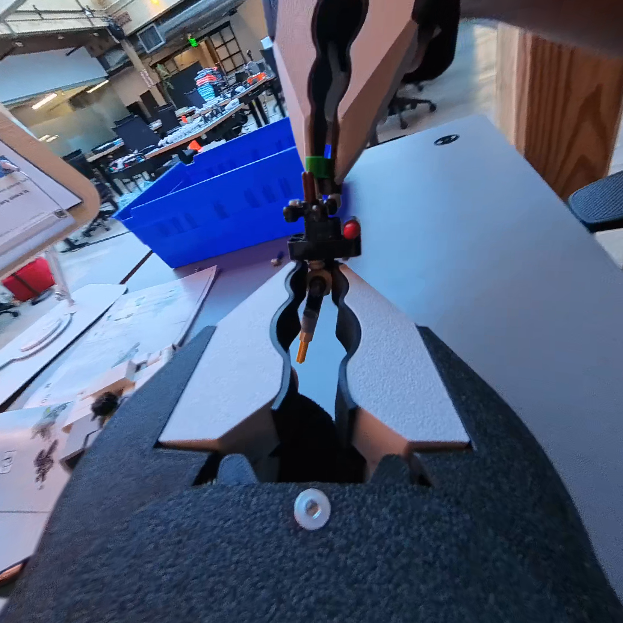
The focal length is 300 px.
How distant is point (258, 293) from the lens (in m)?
0.112

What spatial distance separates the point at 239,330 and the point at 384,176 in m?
0.408

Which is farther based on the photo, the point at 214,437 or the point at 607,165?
the point at 607,165

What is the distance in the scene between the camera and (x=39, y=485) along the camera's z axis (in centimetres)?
23.5

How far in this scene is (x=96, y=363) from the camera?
0.345 meters

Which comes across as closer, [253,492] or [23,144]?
[253,492]

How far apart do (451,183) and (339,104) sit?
279 mm

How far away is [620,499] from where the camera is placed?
0.124 m

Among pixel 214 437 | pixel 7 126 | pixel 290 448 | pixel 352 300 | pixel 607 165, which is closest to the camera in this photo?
pixel 214 437

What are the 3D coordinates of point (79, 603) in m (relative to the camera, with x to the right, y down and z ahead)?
(-0.031, 0.039, 0.043)

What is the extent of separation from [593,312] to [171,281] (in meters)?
0.449

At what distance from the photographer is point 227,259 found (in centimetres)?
42.4

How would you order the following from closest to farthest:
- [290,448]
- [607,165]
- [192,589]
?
[192,589]
[290,448]
[607,165]

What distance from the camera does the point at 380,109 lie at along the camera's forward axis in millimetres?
123

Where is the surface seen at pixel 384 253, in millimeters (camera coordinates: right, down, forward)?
(72, -59, 298)

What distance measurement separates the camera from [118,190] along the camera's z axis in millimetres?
4481

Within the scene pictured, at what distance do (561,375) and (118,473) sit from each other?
200 millimetres

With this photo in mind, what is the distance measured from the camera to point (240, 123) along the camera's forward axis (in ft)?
11.930

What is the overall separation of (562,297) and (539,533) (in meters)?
0.196

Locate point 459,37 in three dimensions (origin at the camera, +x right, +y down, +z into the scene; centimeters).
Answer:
(235.8, -439.3, 458.7)

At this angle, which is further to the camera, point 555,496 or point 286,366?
point 286,366

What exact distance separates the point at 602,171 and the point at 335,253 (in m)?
0.823

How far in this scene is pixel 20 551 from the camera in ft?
0.690
